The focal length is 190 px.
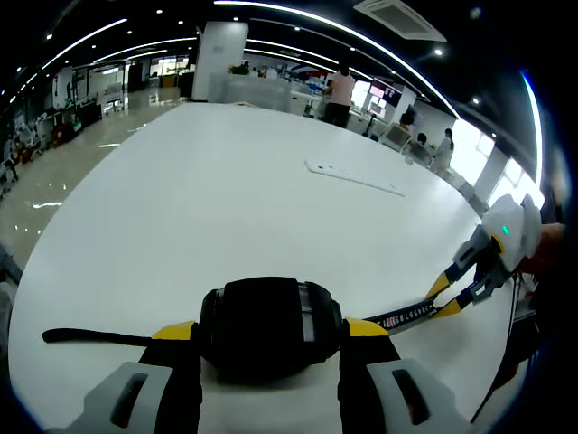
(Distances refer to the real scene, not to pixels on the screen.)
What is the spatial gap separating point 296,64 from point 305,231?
236.07 inches

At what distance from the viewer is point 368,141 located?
2.758 feet

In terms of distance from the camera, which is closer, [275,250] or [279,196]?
[275,250]

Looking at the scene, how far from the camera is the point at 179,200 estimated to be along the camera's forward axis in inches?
9.17

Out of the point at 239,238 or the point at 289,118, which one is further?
the point at 289,118

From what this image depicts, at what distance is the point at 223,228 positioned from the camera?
0.718 feet

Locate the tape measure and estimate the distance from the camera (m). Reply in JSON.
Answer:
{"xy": [264, 306], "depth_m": 0.079}

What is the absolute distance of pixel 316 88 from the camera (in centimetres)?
392.5

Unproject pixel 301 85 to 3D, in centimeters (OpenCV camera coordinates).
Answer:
(60.3, -376.4, 399.4)

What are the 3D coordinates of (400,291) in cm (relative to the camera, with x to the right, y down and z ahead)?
(16.5, 8.4, 21.1)

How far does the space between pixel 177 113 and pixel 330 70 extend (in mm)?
5490

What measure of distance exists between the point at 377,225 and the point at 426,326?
0.623ft

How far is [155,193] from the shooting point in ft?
0.764

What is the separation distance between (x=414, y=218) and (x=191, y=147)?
0.529m

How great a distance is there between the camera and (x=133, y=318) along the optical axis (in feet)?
0.393

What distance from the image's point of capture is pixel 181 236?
0.195m

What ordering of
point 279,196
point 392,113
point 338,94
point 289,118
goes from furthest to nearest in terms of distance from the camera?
point 392,113, point 338,94, point 289,118, point 279,196

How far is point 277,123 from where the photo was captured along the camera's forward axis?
608 mm
